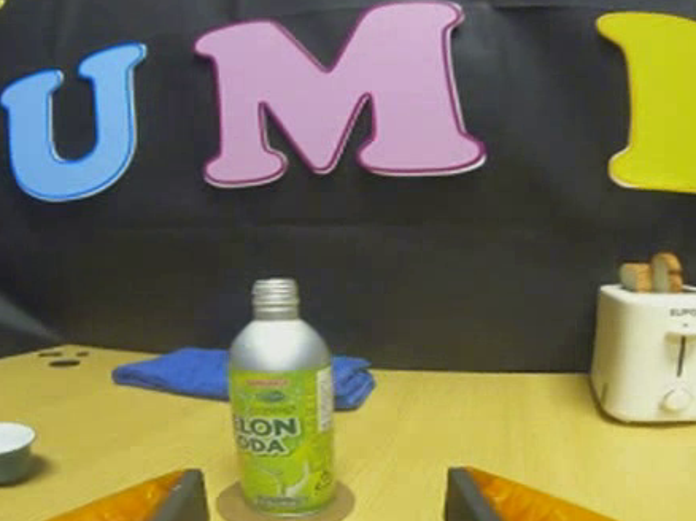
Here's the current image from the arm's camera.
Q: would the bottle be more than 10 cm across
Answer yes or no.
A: no
